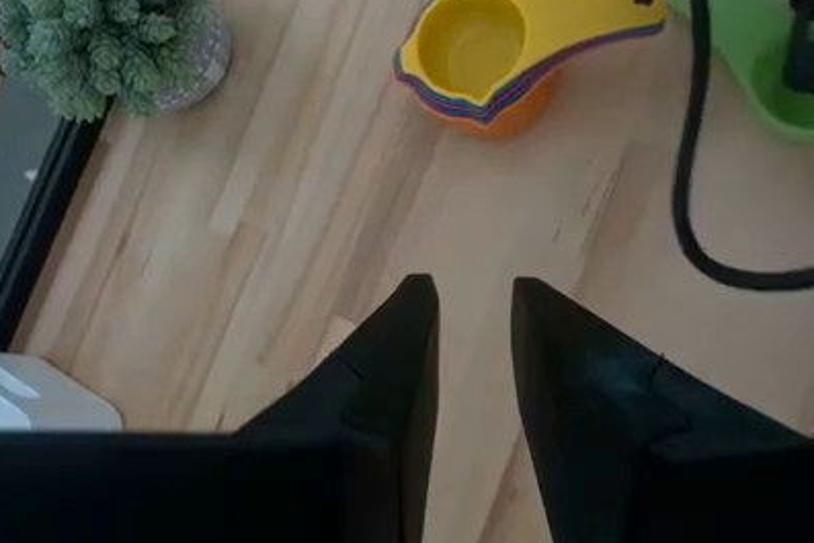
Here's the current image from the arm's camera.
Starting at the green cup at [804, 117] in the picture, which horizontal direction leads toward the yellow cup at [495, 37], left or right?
left
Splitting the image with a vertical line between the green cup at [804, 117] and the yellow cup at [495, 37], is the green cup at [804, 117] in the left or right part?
right
